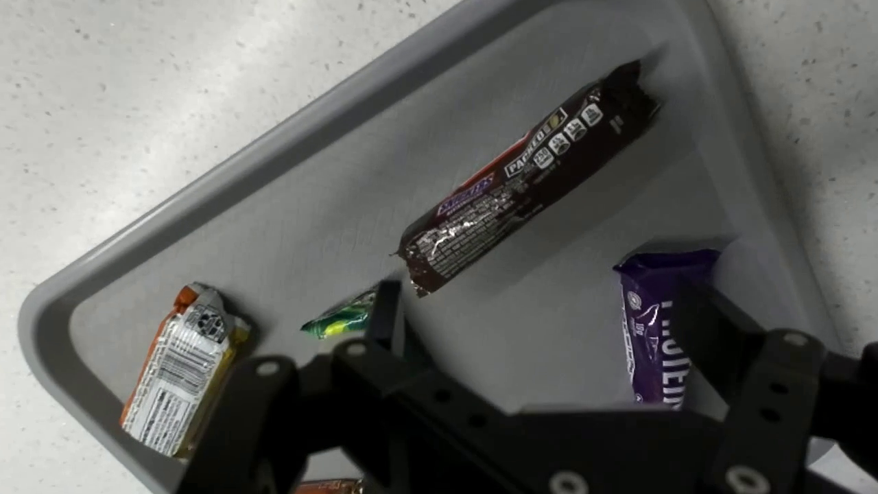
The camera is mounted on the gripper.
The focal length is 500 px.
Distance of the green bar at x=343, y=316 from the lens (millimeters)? About 266 mm.
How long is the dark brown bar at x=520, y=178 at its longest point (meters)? About 0.131 m.
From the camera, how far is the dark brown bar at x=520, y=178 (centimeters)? About 21.4 cm.
